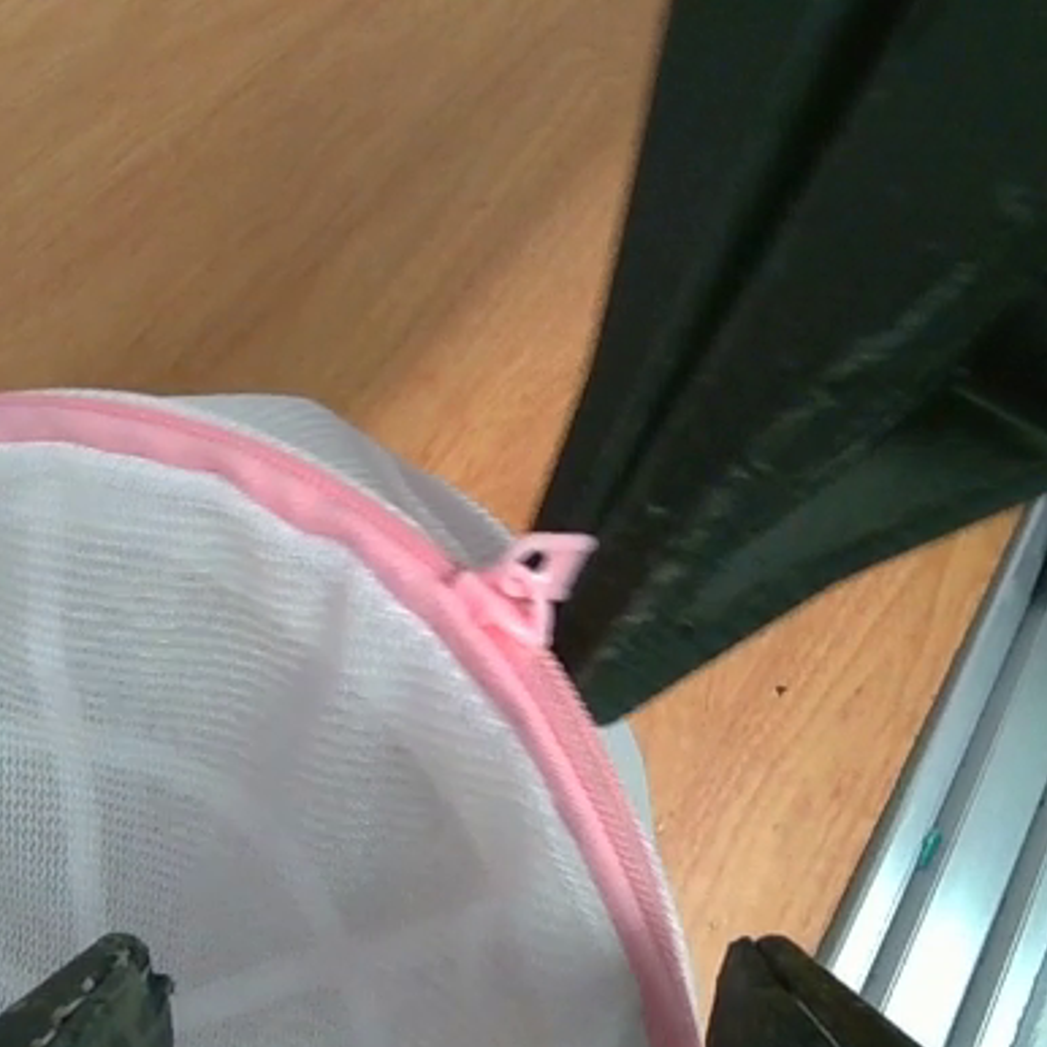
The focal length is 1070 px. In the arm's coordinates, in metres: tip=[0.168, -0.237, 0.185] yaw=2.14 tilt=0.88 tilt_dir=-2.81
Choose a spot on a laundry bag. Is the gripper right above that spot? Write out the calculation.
Laundry bag: pixel (14, 679)
Going straight down, the gripper lands at: (366, 1009)
Offset right in the image ≈ -0.047 m
Offset up in the image ≈ 0.041 m
Image right, in the arm's axes = (cos(yaw), sin(yaw)) = (cos(2.14), sin(2.14)) = (-0.539, 0.842)
Image up, in the arm's axes = (-sin(yaw), cos(yaw)) = (-0.842, -0.539)
Move = offset right · image right + offset up · image up = -0.047 · (-0.539, 0.842) + 0.041 · (-0.842, -0.539) = (-0.009, -0.062) m
Target = tip + move = (0.168, -0.237) + (-0.009, -0.062) = (0.159, -0.299) m
Distance to move = √((-0.009)² + (-0.062)²) = 0.063 m
Lined up (within 0.02 m)? 0.063 ≥ 0.02, so no
